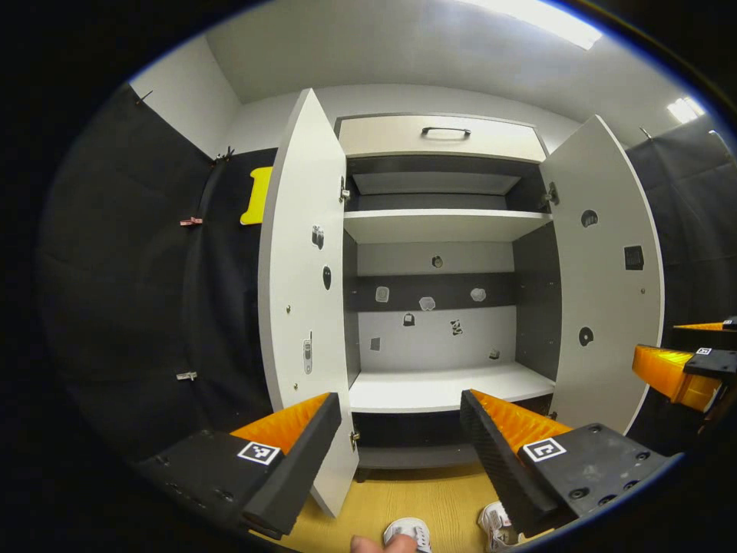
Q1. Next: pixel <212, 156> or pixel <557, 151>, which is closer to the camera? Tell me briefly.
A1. Should be pixel <557, 151>.

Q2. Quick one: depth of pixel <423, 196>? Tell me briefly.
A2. Around 0.729 m.

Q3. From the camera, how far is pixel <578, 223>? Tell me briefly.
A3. Maybe 0.331 m.

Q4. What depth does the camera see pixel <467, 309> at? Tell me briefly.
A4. It's roughly 0.693 m from the lens.

